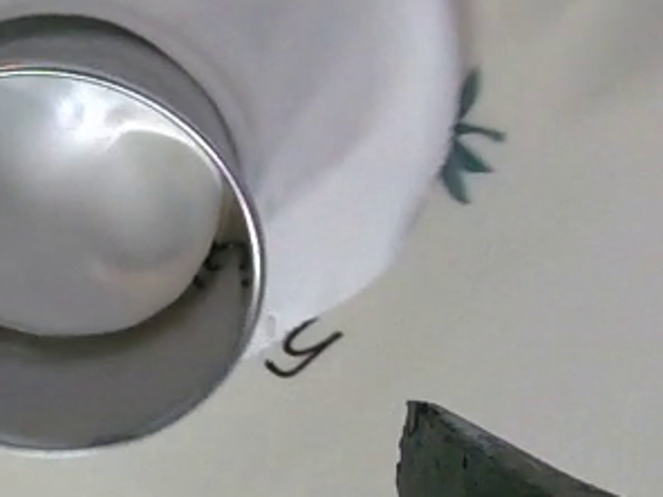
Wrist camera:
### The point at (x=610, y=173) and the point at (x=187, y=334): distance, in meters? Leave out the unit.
0.080

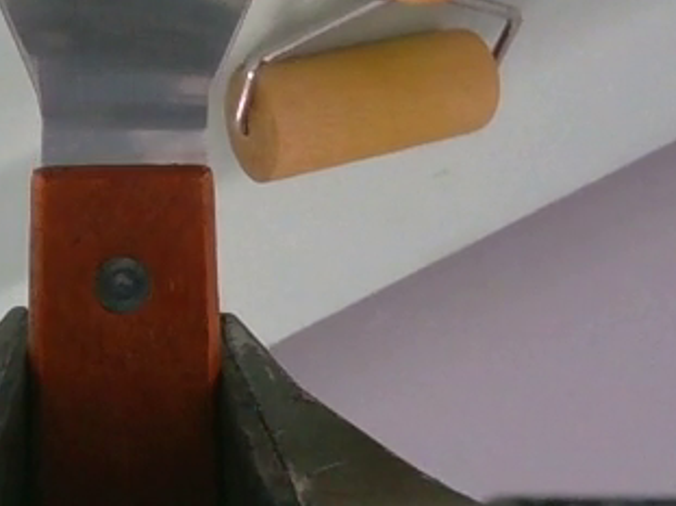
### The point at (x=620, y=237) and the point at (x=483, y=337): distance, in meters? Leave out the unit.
0.105

